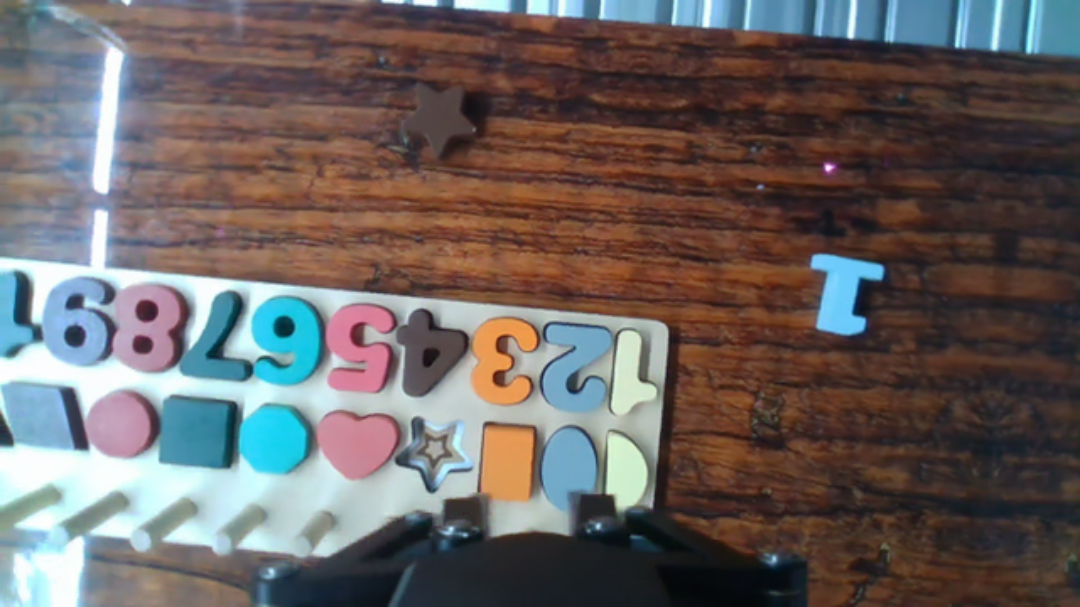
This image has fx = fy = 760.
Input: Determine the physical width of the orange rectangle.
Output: Best guess: 2.8 cm.
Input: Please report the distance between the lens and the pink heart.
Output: Maybe 41.1 cm.
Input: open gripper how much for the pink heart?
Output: About 4.0 cm.
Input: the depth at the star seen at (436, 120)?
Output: Somewhere near 40.5 cm.
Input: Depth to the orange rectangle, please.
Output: Close to 41.2 cm.
